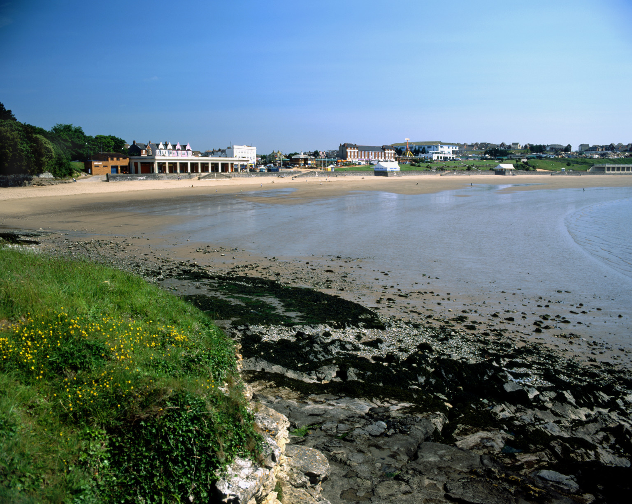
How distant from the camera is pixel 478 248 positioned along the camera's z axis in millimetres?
23344

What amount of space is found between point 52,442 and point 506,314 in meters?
12.2

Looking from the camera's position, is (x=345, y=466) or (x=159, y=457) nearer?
(x=159, y=457)

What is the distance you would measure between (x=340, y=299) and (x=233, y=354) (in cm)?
620

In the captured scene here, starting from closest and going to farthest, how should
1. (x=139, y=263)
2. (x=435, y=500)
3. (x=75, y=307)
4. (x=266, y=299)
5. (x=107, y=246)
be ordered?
(x=435, y=500)
(x=75, y=307)
(x=266, y=299)
(x=139, y=263)
(x=107, y=246)

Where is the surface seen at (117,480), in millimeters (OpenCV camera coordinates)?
(-2021, 2331, 4371)

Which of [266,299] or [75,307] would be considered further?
[266,299]

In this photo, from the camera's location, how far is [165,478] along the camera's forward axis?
4.52 m

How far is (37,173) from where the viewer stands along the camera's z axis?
51.6 m

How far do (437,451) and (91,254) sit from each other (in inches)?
664

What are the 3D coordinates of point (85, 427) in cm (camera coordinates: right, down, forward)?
(-246, 188, 458)

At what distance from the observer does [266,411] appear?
21.6 ft

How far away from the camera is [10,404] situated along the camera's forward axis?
445 cm

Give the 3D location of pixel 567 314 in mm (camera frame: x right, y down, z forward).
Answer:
(7730, 1931, 13188)

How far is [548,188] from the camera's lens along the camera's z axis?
256 ft

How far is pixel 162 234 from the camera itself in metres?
25.2

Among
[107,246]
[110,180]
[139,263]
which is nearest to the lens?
[139,263]

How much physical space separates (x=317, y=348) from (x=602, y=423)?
555 centimetres

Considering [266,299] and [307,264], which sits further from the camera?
[307,264]

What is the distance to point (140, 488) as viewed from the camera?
4434mm

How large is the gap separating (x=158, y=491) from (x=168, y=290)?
9.50m

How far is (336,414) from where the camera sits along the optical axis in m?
7.30

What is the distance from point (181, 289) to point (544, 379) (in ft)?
34.1
